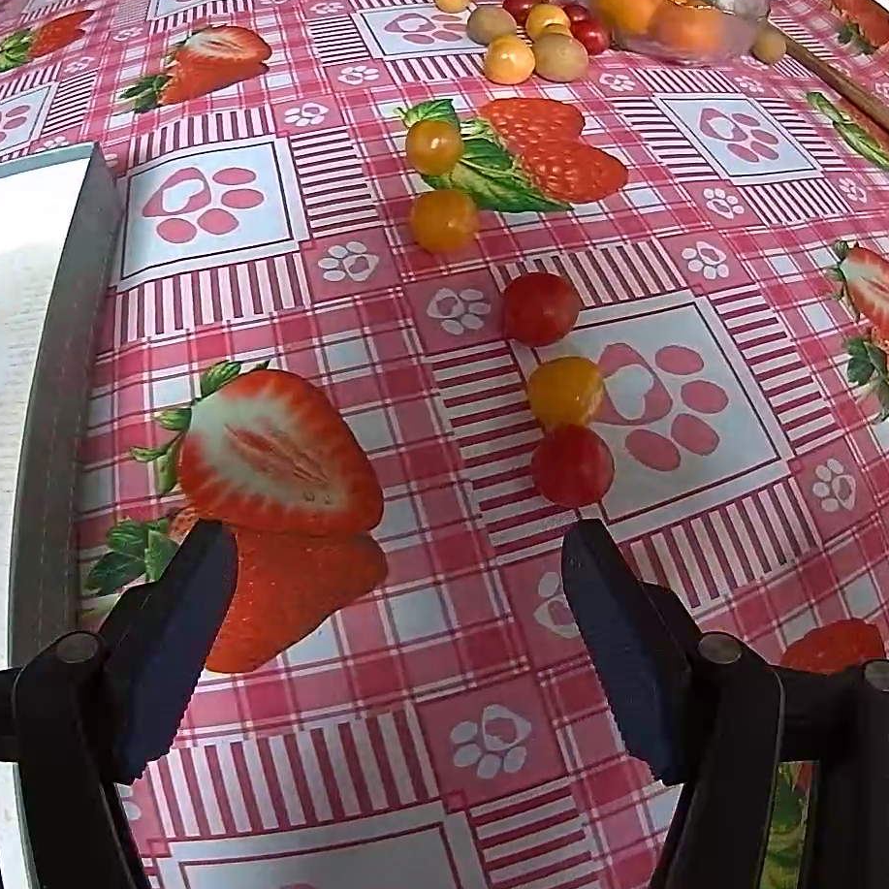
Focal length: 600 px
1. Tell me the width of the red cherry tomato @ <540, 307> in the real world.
0.023 m or so.
